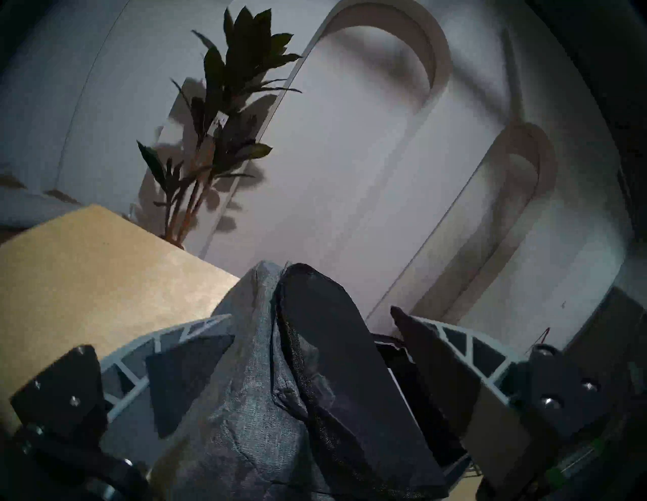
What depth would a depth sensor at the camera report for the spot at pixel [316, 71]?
139.9 centimeters.
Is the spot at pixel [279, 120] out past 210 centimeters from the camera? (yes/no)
No.
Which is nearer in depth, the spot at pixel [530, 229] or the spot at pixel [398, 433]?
The spot at pixel [398, 433].
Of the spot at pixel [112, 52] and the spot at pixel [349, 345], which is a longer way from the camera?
The spot at pixel [112, 52].
